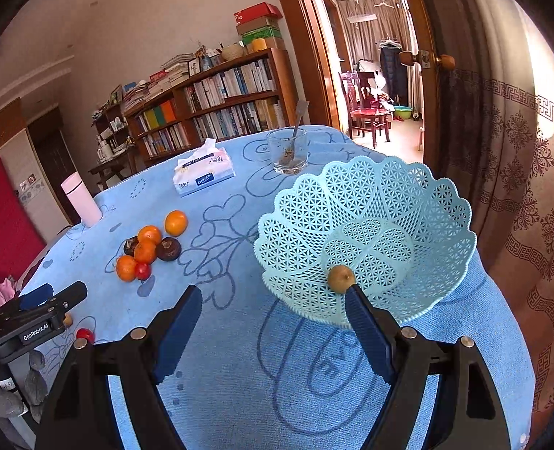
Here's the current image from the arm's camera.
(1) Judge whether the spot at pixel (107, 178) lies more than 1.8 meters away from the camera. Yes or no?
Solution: yes
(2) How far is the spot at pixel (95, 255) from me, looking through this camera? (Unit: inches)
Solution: 13.7 inches
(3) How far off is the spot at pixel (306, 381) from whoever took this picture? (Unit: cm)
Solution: 14.4 centimeters
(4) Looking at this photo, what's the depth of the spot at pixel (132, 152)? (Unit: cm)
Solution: 180.9 centimeters
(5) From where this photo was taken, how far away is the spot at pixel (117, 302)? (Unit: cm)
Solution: 24.6 centimeters
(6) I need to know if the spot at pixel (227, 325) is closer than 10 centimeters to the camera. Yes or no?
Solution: no
